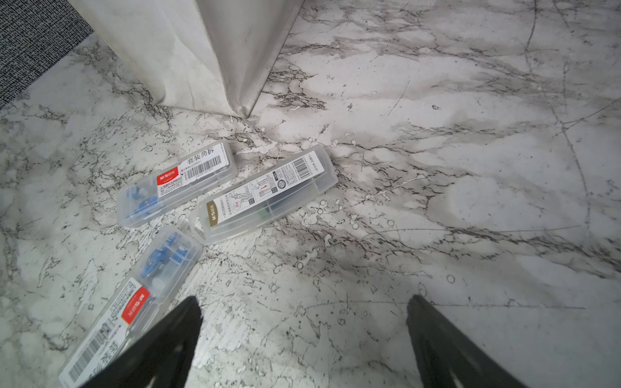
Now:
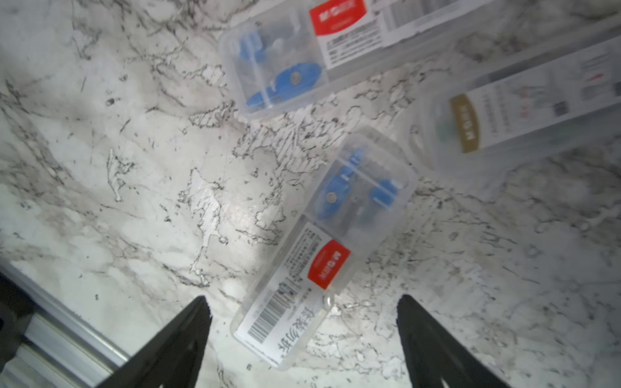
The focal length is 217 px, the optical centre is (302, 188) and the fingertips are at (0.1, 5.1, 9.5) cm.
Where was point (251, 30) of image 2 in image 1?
[133, 186]
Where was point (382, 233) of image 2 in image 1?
[173, 280]
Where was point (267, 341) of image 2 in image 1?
[79, 379]
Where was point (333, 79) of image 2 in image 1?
[160, 201]
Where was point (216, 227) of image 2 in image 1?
[89, 298]
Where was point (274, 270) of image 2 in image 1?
[102, 314]
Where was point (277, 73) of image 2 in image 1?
[140, 203]
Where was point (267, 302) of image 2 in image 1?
[90, 341]
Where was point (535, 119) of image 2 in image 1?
[241, 207]
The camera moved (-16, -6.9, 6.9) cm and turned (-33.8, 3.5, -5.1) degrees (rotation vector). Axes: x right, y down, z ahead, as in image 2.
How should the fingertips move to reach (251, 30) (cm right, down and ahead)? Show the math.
Same point in image 1: (133, 186)
Lens distortion: small
Corrected for the turn = (133, 186) rotated by (33.8, -3.5, 5.1) degrees = (72, 12)
Disparity in x = 72 − 251 = -179 px
Pixels from centre = 72 − 302 = -230 px
Depth = (focal length × move right − pixels from centre × move ahead) / disparity = (217 × (-16) − (-230) × 6.9) / (-179) = (-3472 − (-1587)) / (-179) = -1885 / (-179) = 10.5 cm
Right of the camera ≈ -2.5 cm
Down from the camera ≈ -7.1 cm
Offset = (right, down, depth) − fingertips = (-2.5, -7.1, 10.5) − (0.1, 5.1, 9.5) = (-2.6, -12.2, 1.0) cm
Would the fingertips close on that exact spot? no
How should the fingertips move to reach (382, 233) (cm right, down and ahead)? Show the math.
Same point in image 1: (173, 280)
Lens distortion: small
Corrected for the turn = (173, 280) rotated by (33.8, -3.5, 5.1) degrees = (160, 135)
Disparity in x = 160 − 382 = -222 px
Pixels from centre = 160 − 302 = -142 px
Depth = (focal length × move right − pixels from centre × move ahead) / disparity = (217 × (-16) − (-142) × 6.9) / (-222) = (-3472 − (-979.8)) / (-222) = -2492.2 / (-222) = 11.2 cm
Right of the camera = (x − centre x) × depth / focal length = (382 − 302) × 11.2 / 217 = 4.1 cm
Down from the camera = (y − centre y) × depth / focal length = (233 − 188) × 11.2 / 217 = 2.3 cm
Offset = (right, down, depth) − fingertips = (4.1, 2.3, 11.2) − (0.1, 5.1, 9.5) = (4.0, -2.8, 1.7) cm
Would the fingertips close on that exact spot? no
